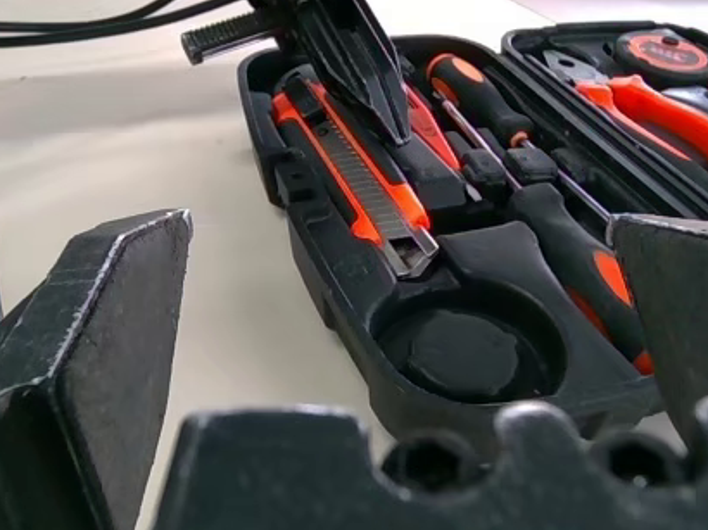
> Say whether point [360, 378] sits closer to the lens than point [684, 49] does. Answer in JSON.
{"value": true}
> please estimate depth for point [227, 353]
(in inches) Roughly is fine. Answer in JSON.
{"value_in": 8}
> Report the depth value at point [289, 366]. (in inches) Roughly is fine. Answer in JSON.
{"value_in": 8}
> How much distance lies between point [684, 49] and point [289, 366], point to point? (in inches) Roughly is fine. Answer in JSON.
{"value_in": 11}
> distance camera point [87, 187]
(in inches) Roughly is fine. Answer in JSON.
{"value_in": 11}
> Between point [175, 287] and point [182, 154], which is further from where the shot was taken? Answer in JSON.
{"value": "point [182, 154]"}
